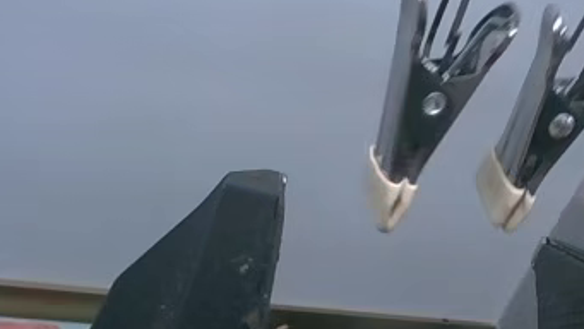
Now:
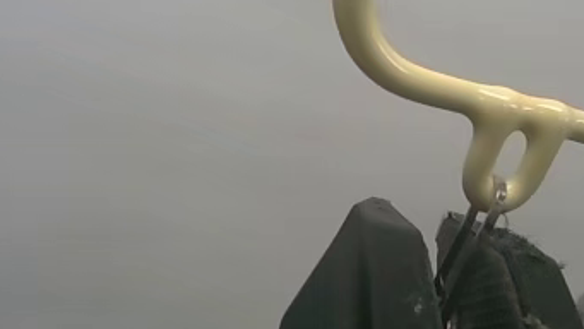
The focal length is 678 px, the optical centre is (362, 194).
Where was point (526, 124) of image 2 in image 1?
moved
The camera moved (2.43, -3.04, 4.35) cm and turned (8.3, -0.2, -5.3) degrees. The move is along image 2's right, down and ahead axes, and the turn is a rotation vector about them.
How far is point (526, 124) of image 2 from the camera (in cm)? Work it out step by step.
In image 1: it moved, so can't triangulate
Depth by eye ≈ 11.2 cm
